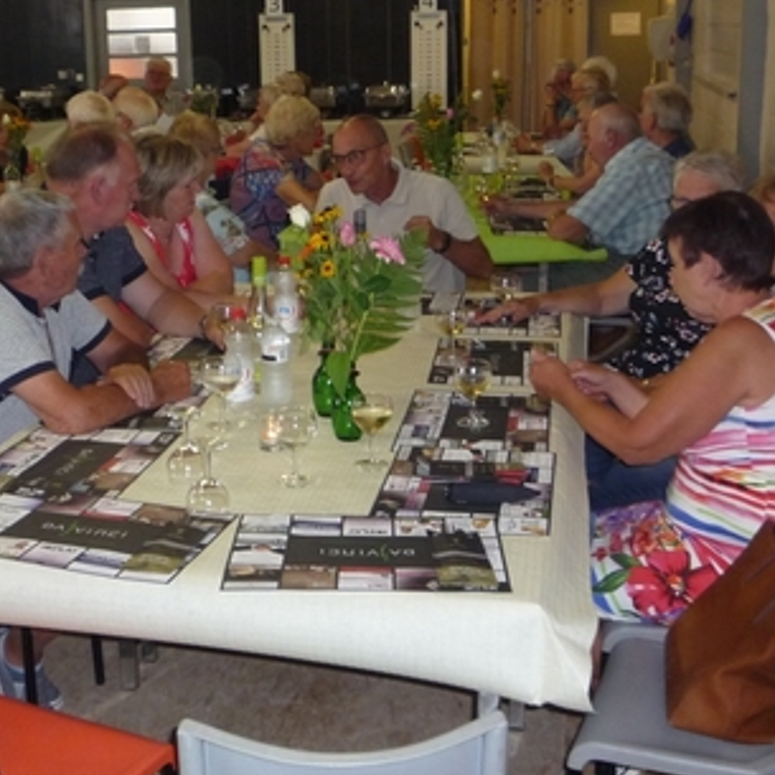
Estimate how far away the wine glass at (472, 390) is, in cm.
270.6
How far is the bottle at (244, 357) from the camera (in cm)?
283.1
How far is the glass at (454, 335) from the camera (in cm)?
317.3
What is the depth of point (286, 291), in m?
3.555
